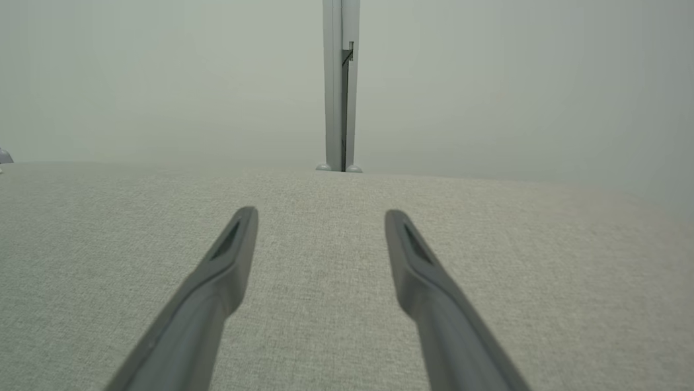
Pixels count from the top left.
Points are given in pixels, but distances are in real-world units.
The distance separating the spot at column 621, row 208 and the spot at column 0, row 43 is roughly 1.225 meters.
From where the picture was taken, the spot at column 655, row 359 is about 0.203 meters away.
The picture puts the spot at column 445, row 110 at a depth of 0.663 meters.
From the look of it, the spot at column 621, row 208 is 0.375 meters from the camera.
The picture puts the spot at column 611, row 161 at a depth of 0.676 meters.
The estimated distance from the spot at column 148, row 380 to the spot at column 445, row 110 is 0.683 meters.
